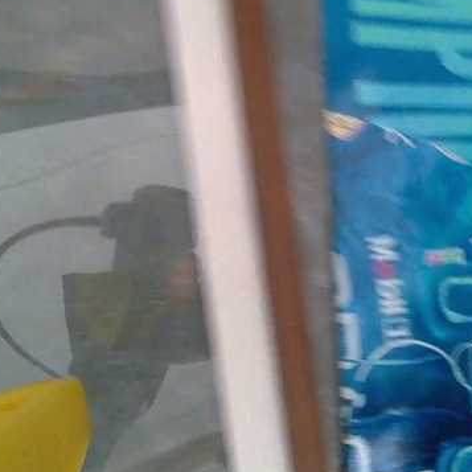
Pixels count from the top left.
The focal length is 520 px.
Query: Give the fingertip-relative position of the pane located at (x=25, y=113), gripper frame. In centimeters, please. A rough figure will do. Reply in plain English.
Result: To land the fingertips on the pane located at (x=25, y=113), translate the gripper 11cm left, 2cm up and 13cm forward.
